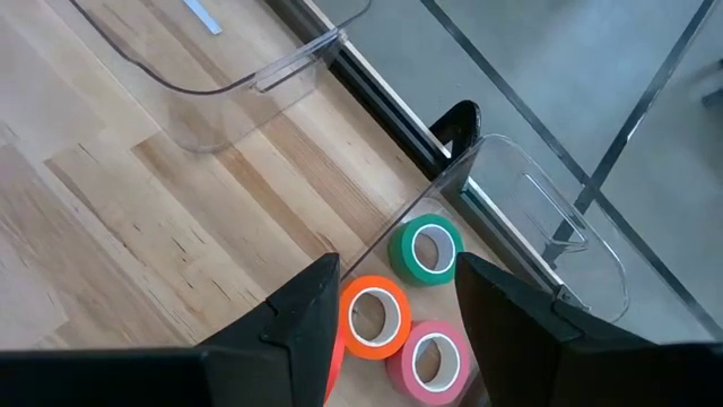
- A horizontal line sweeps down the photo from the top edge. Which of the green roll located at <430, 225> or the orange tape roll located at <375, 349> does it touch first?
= the green roll
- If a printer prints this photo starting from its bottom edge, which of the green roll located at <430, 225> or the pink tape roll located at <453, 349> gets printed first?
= the pink tape roll
